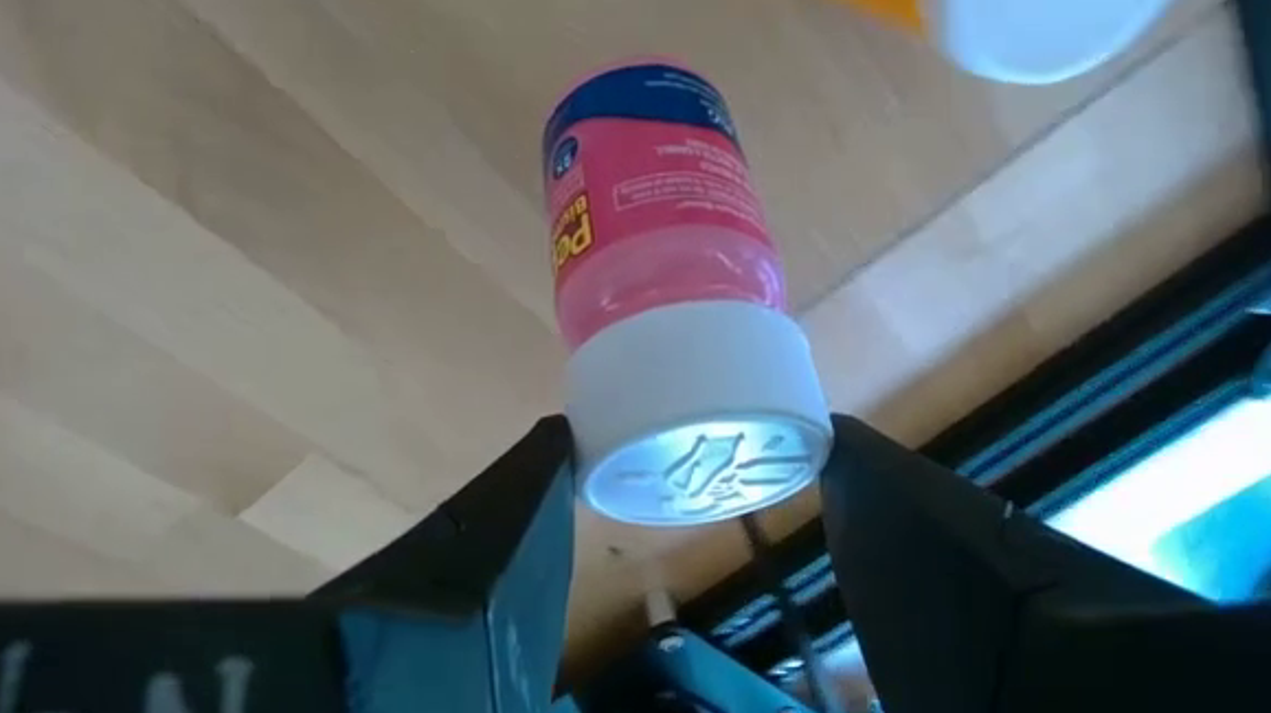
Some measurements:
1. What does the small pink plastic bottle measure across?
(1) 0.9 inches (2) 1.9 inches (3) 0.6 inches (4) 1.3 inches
4
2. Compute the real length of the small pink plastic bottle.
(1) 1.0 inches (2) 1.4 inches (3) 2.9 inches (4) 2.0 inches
3
